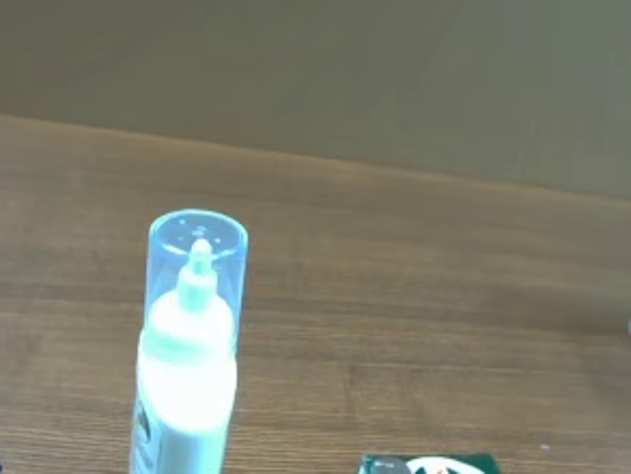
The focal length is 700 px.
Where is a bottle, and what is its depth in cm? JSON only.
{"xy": [197, 257], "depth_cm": 19.4}
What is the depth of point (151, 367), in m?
0.209
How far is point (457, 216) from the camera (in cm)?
58.1
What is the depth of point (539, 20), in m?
0.583
